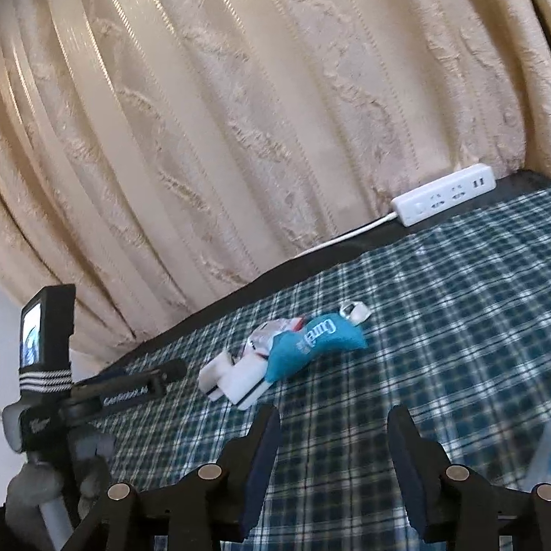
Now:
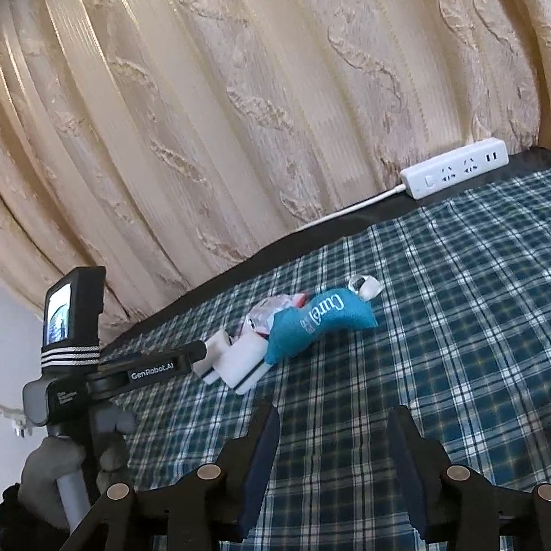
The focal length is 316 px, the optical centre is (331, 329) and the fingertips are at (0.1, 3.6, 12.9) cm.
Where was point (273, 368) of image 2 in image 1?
[273, 386]
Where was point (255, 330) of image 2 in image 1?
[256, 351]
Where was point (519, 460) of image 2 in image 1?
[490, 464]
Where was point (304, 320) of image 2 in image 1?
[300, 342]
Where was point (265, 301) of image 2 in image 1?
[265, 325]
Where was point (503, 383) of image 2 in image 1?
[477, 396]
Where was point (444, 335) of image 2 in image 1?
[426, 354]
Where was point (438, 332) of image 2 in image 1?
[420, 352]
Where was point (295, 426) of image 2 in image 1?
[292, 437]
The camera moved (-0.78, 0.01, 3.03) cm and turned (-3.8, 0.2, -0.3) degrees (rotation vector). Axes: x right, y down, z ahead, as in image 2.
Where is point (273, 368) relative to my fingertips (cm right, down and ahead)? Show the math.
Same point in image 1: (273, 386)
Lens distortion: small
Corrected for the turn = (273, 386) rotated by (3.8, -0.2, 0.3) degrees = (272, 364)
Disparity in y = 364 − 368 = -4 px, too small to triangulate
Depth ≈ 31.7 cm
Right of the camera = (x − centre x) × depth ÷ focal length = (273 − 331) × 31.7 ÷ 316 = -5.8 cm
Down from the camera = (y − centre y) × depth ÷ focal length = (368 − 329) × 31.7 ÷ 316 = 3.9 cm
Offset = (right, down, depth) − fingertips = (-5.8, 3.9, 31.7) − (0.1, 3.6, 12.9) = (-5.9, 0.3, 18.8) cm
If I closed now, would that point be between the fingertips? no
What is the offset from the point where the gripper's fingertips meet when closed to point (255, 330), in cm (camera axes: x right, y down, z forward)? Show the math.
Same point in image 1: (256, 351)
Lens distortion: small
Corrected for the turn = (256, 351) rotated by (3.8, -0.2, 0.3) degrees = (255, 330)
Disparity in x = 255 − 255 = 0 px, too small to triangulate
Depth ≈ 35.8 cm
Right of the camera = (x − centre x) × depth ÷ focal length = (255 − 331) × 35.8 ÷ 316 = -8.6 cm
Down from the camera = (y − centre y) × depth ÷ focal length = (330 − 329) × 35.8 ÷ 316 = 0.1 cm
Offset = (right, down, depth) − fingertips = (-8.6, 0.1, 35.8) − (0.1, 3.6, 12.9) = (-8.7, -3.5, 22.9) cm
If I closed now, would that point be between the fingertips? no
